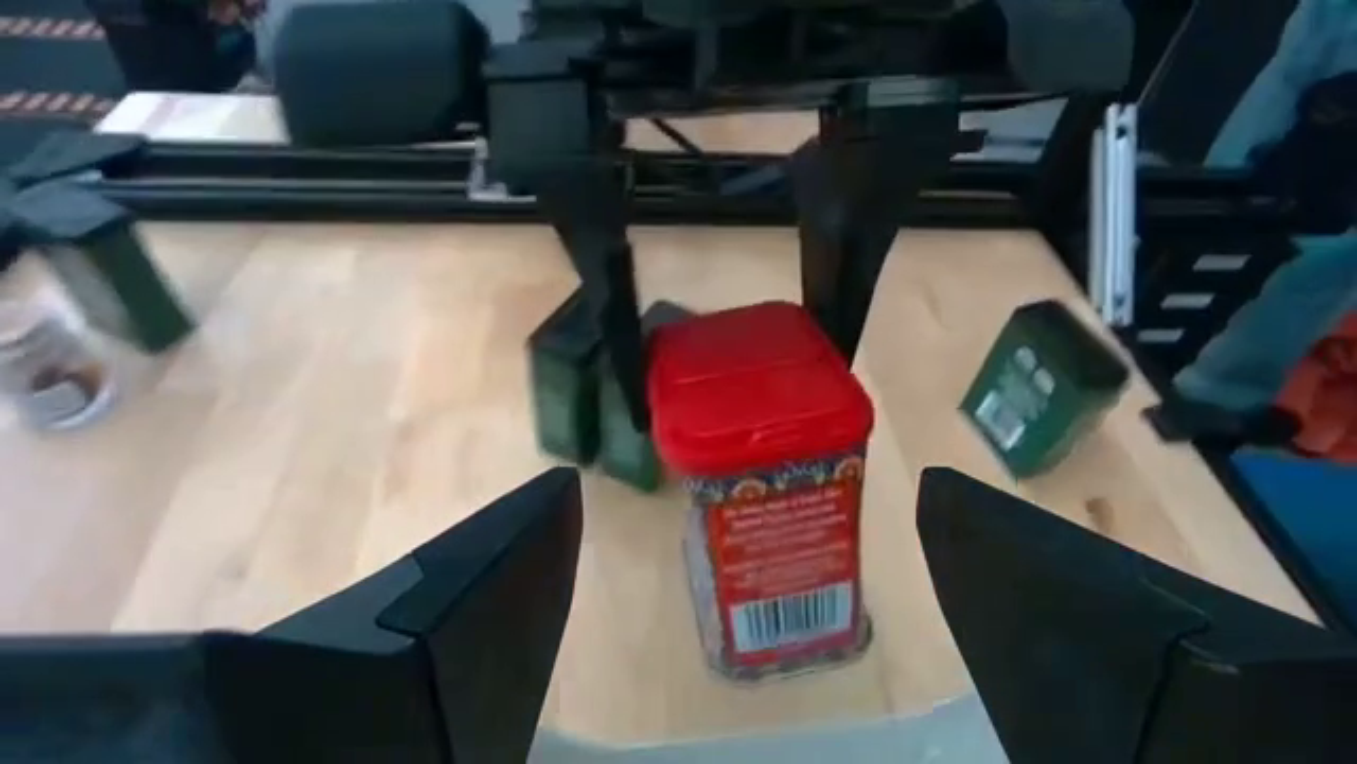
**Say someone nudges the dark green box at (1048,385) straight toward the middle of the picture. Would it slide right or left?**
left

**If this photo were rotated 90 degrees counterclockwise, would the dark green box at (1048,385) end up nearer the bottom or top?**
top

